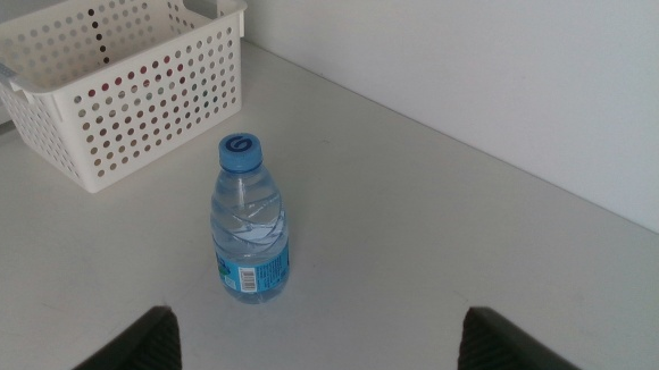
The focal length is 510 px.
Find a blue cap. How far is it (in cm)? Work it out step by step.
Pixel: (241, 152)
Edge pixels: (219, 152), (260, 152)
Span in the image = 260 - 219 = 41 px
True span ~ 3.0 cm
Depth = focal length * true span / span in the image = 510 * 3.0 / 41 = 37.3 cm
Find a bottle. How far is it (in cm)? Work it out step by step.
Pixel: (248, 221)
Edge pixels: (212, 224), (285, 212)
Span in the image = sqrt((285 - 212)**2 + (224 - 212)**2) = 74 px
True span ~ 6.1 cm
Depth = focal length * true span / span in the image = 510 * 6.1 / 74 = 42.0 cm
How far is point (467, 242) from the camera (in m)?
0.521
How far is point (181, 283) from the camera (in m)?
0.492
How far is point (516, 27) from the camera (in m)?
0.521
